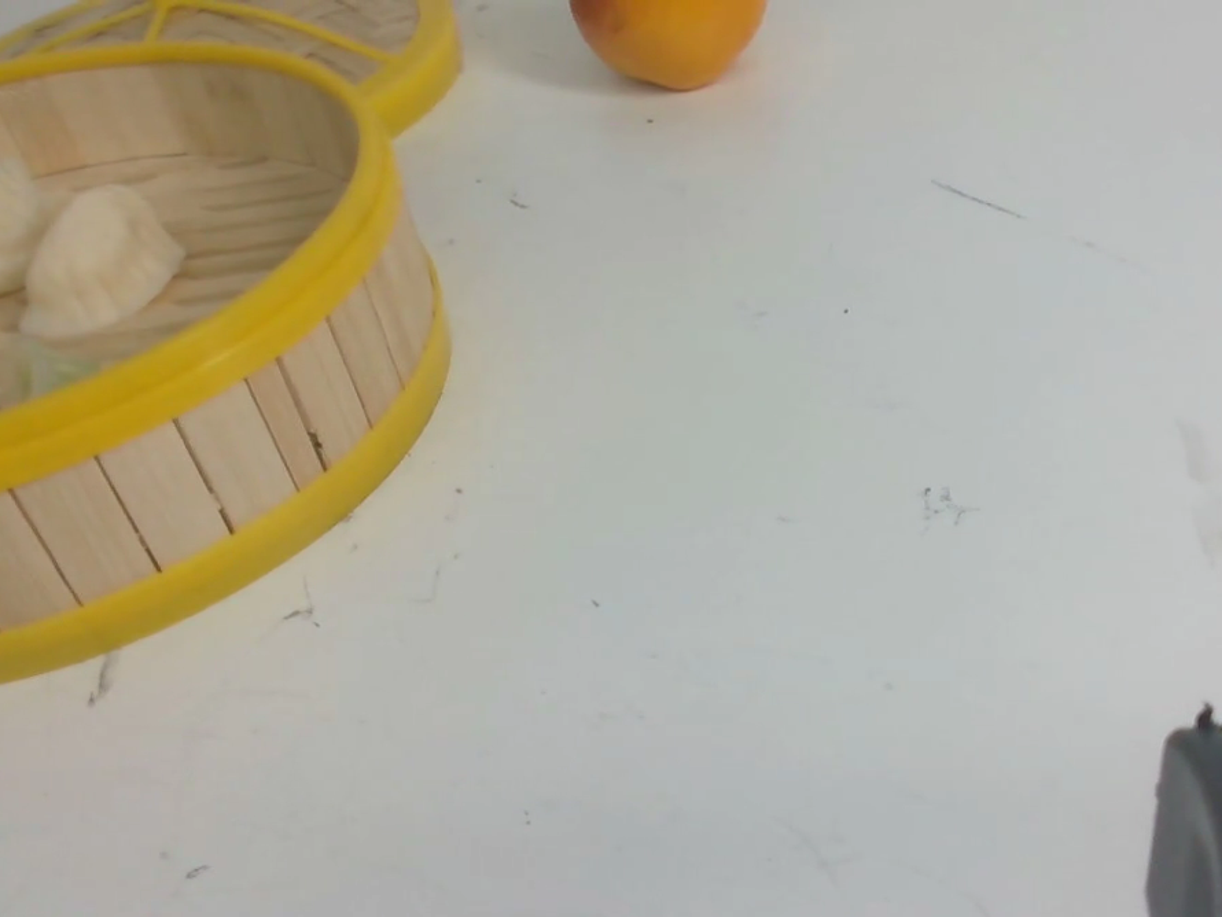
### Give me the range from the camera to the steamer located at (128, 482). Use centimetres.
28.5 cm

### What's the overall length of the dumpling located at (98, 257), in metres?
0.051 m

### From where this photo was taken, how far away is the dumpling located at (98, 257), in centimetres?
35.7 cm

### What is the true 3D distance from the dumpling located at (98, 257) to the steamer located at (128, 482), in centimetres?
10.8 cm

